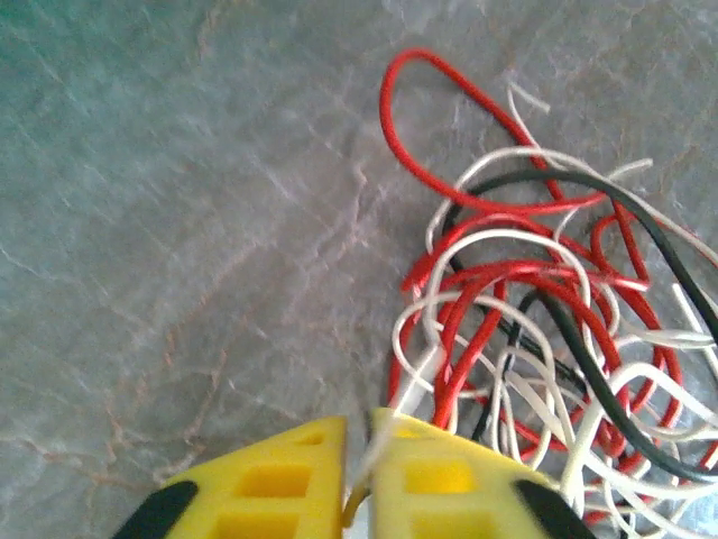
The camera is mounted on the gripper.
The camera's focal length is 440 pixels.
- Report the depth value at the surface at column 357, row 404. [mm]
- Around 133 mm.
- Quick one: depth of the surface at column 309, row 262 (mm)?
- Estimated at 135 mm.
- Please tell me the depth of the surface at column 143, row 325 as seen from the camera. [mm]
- The depth is 120 mm.
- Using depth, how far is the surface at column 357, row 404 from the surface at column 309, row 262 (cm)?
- That's roughly 4.6 cm.
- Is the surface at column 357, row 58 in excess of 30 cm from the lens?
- no
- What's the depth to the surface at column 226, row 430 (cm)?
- Depth: 12.3 cm.
